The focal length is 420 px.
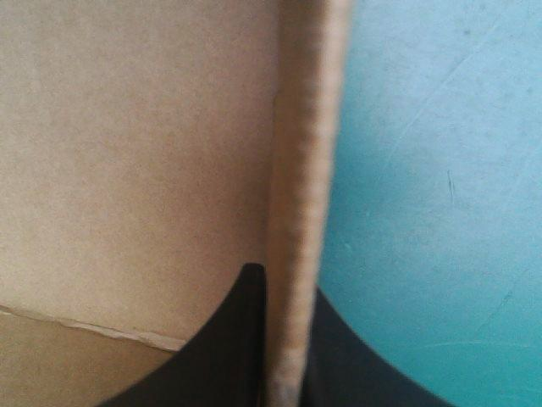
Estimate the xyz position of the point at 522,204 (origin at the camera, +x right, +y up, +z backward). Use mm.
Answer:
(97, -8, -162)

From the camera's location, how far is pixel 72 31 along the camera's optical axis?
15.9 cm

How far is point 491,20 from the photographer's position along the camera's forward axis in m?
0.147

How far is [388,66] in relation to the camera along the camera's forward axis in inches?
6.09

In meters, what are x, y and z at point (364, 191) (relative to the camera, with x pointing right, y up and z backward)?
(0.038, -0.003, -0.168)

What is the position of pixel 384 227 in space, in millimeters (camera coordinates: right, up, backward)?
(47, -18, -171)

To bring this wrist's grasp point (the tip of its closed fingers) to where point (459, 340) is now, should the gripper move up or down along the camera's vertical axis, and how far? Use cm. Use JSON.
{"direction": "down", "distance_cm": 3.4}

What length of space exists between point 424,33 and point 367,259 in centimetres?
9.0

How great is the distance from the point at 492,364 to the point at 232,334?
0.491ft

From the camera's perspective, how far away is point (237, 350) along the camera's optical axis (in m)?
0.076

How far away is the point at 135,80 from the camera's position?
160mm

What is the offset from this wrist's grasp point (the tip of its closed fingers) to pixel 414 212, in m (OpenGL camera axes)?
(0.056, 0.021, -0.046)

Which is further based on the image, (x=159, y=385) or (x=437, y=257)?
(x=437, y=257)

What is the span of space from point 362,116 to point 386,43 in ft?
0.089

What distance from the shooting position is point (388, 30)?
0.152 meters

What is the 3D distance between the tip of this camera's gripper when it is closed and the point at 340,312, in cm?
7.2

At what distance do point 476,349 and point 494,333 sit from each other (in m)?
0.010

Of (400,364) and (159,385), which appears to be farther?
(400,364)

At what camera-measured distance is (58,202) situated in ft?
0.585

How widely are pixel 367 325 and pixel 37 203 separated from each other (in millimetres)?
151

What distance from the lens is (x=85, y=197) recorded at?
176 mm

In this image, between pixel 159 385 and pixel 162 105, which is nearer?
pixel 159 385

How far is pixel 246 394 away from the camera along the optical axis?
2.46 inches

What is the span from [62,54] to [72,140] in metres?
0.033

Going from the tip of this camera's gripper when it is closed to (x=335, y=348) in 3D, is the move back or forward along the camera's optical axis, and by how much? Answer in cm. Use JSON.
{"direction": "back", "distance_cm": 4.5}
